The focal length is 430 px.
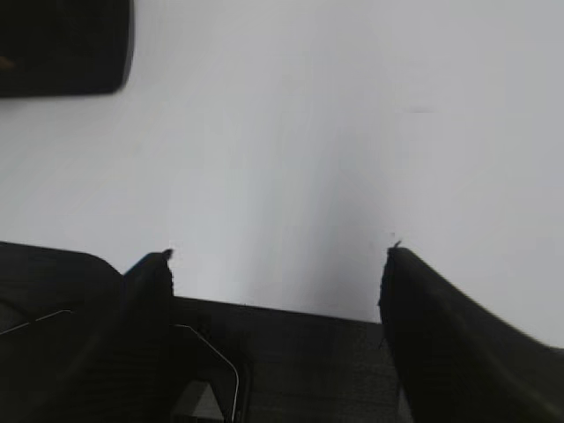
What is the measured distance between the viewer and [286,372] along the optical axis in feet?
3.963

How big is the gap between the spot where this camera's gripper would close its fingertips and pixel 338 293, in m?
0.236

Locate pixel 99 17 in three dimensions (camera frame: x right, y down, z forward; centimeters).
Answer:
(-14.9, -14.3, 35.1)

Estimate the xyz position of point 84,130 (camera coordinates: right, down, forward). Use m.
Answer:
(-0.170, -0.055, 0.371)

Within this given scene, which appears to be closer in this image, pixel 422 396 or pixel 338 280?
pixel 422 396

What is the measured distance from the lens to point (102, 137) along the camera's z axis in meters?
0.370

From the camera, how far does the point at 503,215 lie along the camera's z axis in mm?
362

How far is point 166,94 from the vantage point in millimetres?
379

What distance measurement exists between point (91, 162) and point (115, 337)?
0.318 metres

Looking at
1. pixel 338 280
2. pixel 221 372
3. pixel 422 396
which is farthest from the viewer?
pixel 221 372

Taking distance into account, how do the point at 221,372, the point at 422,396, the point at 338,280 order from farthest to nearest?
the point at 221,372 → the point at 338,280 → the point at 422,396

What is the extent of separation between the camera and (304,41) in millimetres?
391

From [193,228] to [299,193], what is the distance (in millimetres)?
92

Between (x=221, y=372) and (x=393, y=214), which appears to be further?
(x=221, y=372)

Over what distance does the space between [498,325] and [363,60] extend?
0.341 m

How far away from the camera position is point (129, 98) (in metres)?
0.378

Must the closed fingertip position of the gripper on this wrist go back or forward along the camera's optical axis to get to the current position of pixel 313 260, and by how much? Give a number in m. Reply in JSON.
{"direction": "forward", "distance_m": 0.231}

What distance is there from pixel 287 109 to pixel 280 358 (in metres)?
0.990

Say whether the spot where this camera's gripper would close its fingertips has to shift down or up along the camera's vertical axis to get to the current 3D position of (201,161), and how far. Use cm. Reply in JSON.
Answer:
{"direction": "up", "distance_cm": 5.4}

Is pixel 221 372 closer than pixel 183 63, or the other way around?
pixel 183 63

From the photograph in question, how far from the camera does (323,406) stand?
119.5 centimetres

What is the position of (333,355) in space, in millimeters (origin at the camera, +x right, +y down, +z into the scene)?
(139, 449, 1216)

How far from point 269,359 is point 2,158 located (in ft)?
3.276

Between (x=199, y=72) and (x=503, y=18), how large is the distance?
0.280 m

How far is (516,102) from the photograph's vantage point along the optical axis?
0.382m

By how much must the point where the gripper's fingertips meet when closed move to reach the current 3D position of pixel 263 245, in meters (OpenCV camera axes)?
(-0.016, 0.016, 0.233)

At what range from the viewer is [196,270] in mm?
349
